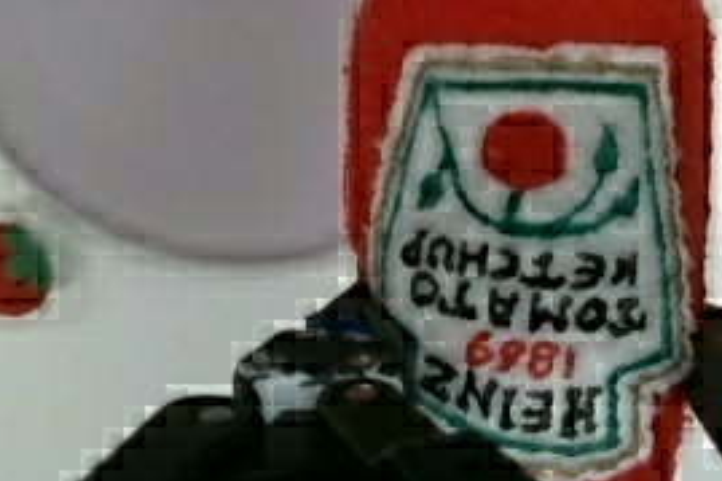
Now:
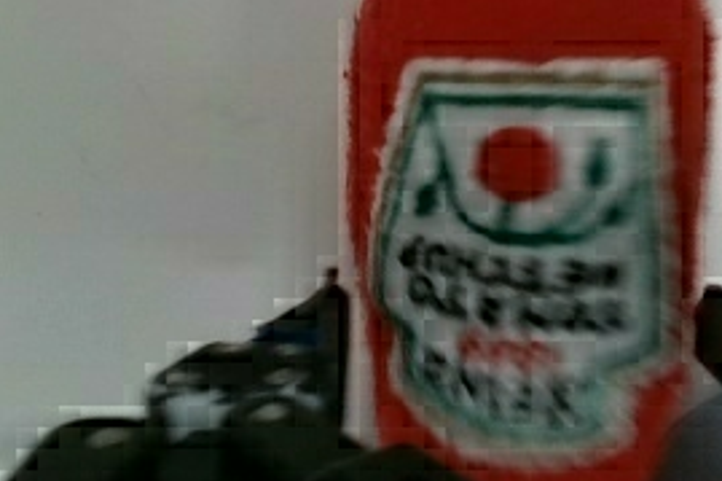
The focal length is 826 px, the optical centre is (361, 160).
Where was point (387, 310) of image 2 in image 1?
moved
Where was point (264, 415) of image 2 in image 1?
on the gripper
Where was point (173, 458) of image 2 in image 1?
on the gripper
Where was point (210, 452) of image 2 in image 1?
on the gripper
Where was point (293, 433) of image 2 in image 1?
on the gripper
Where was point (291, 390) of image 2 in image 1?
on the gripper
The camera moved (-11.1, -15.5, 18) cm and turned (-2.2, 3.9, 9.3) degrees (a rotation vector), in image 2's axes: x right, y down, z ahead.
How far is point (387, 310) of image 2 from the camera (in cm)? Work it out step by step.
Match in image 1: it moved, so can't triangulate
Depth ≈ 15.4 cm
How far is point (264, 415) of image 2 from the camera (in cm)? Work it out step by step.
Match in image 1: it moves with the camera, so can't triangulate
Depth ≈ 10.4 cm
